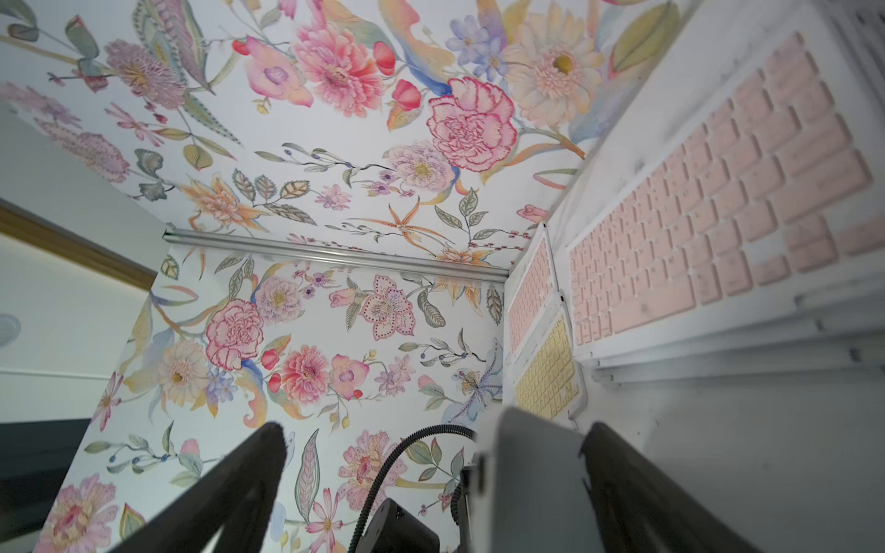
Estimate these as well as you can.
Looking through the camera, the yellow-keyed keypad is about 45 cm away.
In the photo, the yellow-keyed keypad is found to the right of the gripper.
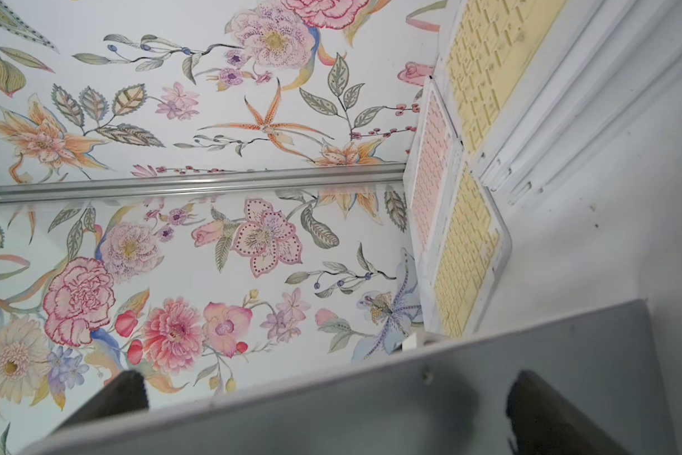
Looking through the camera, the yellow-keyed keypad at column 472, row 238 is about 40 cm away.
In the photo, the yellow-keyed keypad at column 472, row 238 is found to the right of the gripper.
